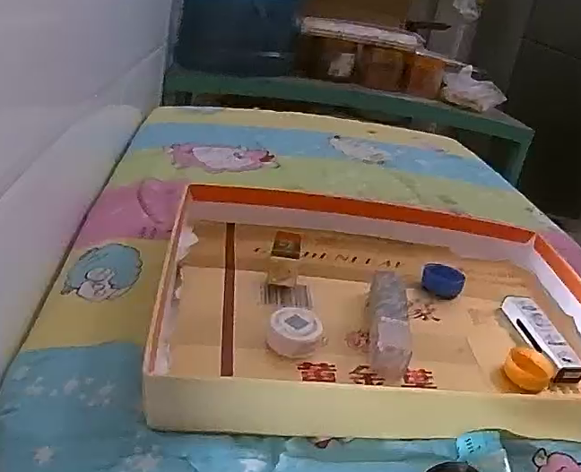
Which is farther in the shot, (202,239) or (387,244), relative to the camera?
(387,244)

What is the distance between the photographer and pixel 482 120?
45.84 inches

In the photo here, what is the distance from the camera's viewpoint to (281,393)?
0.731ft

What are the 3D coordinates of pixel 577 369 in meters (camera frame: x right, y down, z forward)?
(0.181, 0.076, 0.305)

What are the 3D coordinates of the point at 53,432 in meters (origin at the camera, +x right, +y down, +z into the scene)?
(-0.109, 0.081, 0.221)

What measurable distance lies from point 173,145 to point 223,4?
1.916 ft

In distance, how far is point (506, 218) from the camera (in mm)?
581

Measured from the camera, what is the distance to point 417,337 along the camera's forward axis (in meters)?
0.321

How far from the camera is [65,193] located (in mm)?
387

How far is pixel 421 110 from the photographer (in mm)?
1152

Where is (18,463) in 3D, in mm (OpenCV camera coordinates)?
(-120, 89, 202)

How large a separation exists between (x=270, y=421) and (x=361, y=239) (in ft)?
0.758

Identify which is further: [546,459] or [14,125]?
[14,125]

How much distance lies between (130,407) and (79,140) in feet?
0.851

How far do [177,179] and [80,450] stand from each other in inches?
13.38

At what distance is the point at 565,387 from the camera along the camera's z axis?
30.4cm

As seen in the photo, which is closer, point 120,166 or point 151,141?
point 120,166

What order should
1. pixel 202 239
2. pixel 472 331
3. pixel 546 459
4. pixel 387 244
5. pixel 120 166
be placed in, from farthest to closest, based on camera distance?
pixel 120 166, pixel 387 244, pixel 202 239, pixel 472 331, pixel 546 459

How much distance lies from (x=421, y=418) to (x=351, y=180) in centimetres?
37.9

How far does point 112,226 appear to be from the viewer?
0.414 m

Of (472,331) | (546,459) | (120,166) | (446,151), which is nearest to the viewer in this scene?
(546,459)

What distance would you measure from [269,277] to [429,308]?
0.107 metres

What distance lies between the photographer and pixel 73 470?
0.665ft
